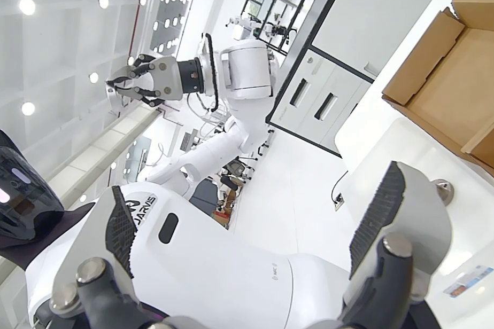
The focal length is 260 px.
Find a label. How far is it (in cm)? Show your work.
Position in the image: (466, 280)
Edge pixels: (446, 293), (486, 266)
Span in pixels = √((486 − 446)² + (293 − 266)²) = 48 px
Real span ≈ 6.8 cm
Depth = focal length × real span / span in pixels = 260 × 6.8 / 48 = 36.8 cm
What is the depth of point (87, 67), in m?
5.414
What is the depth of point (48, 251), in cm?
41.5
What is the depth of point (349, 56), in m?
0.988
